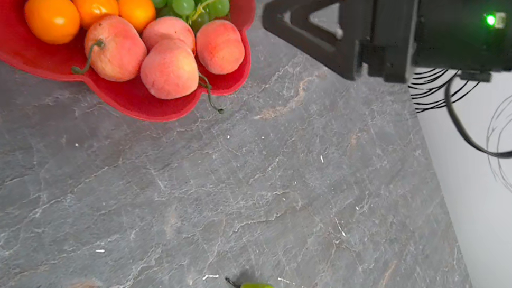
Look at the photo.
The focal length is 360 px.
If the pink-orange peach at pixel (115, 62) were nudged toward the picture's centre line, which way would it travel, right or left?

right

Does dragging the pink-orange peach leftward take it away from the middle of the image?

yes

